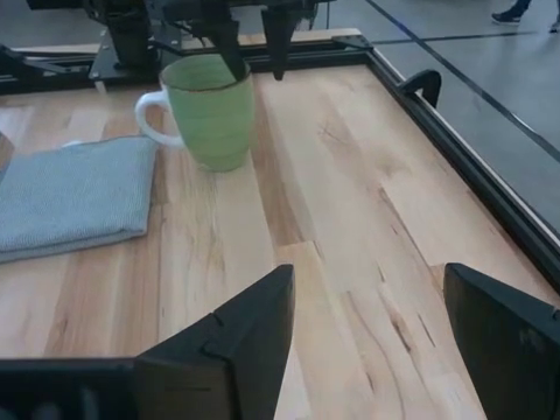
Q: Please say if the light green mug @ <207, 98> is on the left or right of the tool. Reply in plain English.
A: Should be left.
Q: Tell me whether the jaws would still fall short of the grey cloth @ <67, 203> once pushed 310mm along their axis.
A: no
Q: How much approach distance remains between the fingertips and the light green mug @ <207, 98>? (Unit: millimetres) Reply in plain English.
A: The light green mug @ <207, 98>: 270mm.
Q: In image terms, is the handle left of the end effector?
A: yes
Q: If the hand keeps moving straight where it points, how far until the fingertips are level with the handle? (Unit: millimetres) Reply in plain English.
A: That'd be 292mm.
Q: Does the end effector need a leftward or rightward shift to align with the grey cloth? Reply in plain English.
A: That's left.
